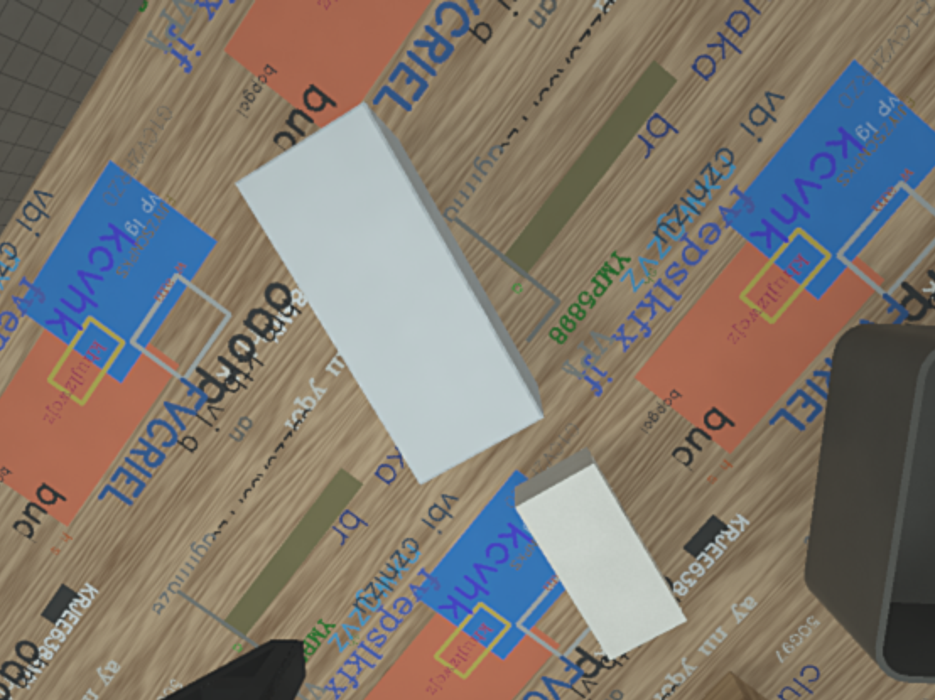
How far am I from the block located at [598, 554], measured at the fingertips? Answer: The block located at [598, 554] sits 118 millimetres from the gripper's fingertips.
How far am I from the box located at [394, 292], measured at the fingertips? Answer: The box located at [394, 292] sits 111 millimetres from the gripper's fingertips.
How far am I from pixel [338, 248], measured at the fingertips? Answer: Pixel [338, 248] sits 124 millimetres from the gripper's fingertips.
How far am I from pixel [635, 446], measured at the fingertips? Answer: Pixel [635, 446] sits 137 millimetres from the gripper's fingertips.
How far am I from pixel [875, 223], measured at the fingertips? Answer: Pixel [875, 223] sits 184 millimetres from the gripper's fingertips.
